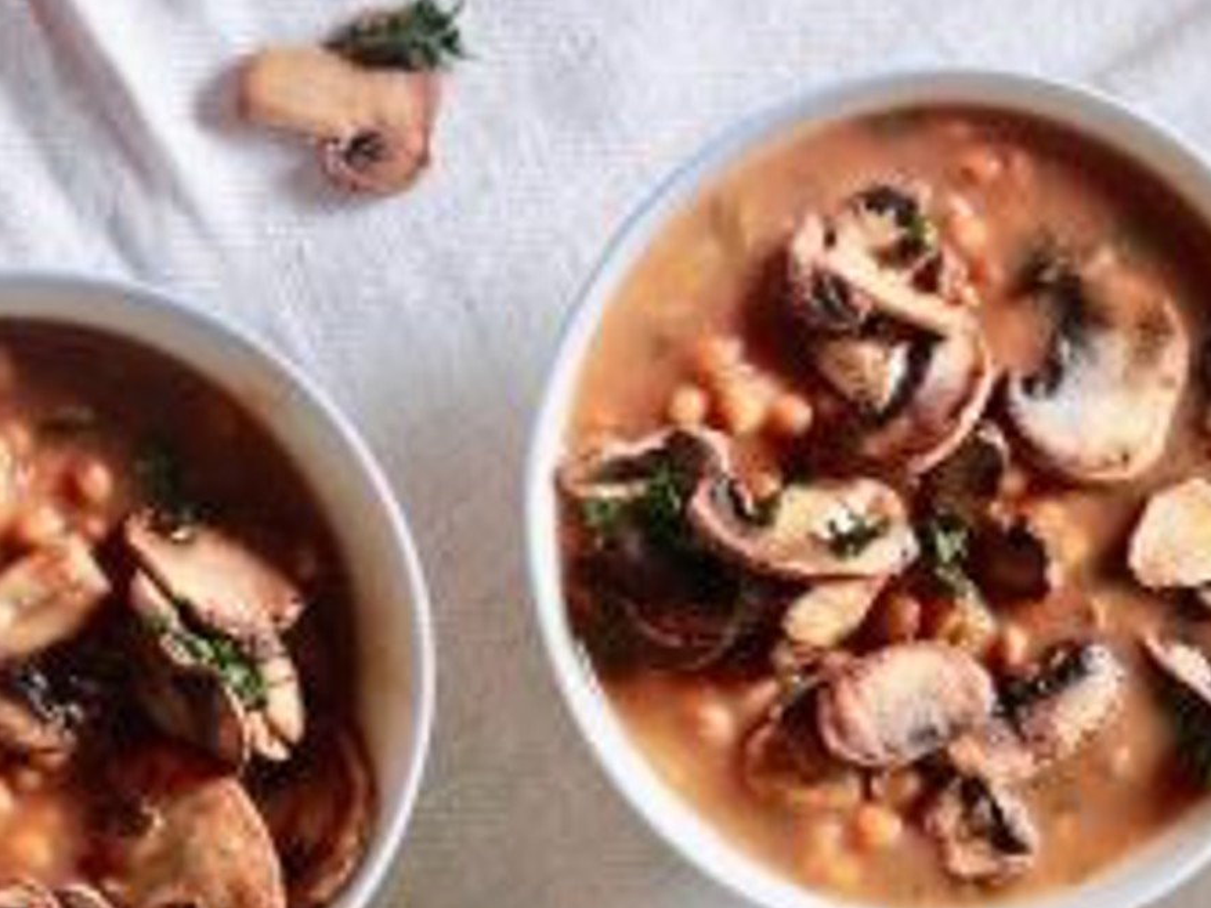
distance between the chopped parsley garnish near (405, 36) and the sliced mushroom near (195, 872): 139 millimetres
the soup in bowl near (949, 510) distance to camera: 945 millimetres
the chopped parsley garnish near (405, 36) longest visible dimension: 21 millimetres
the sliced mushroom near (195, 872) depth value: 925 millimetres
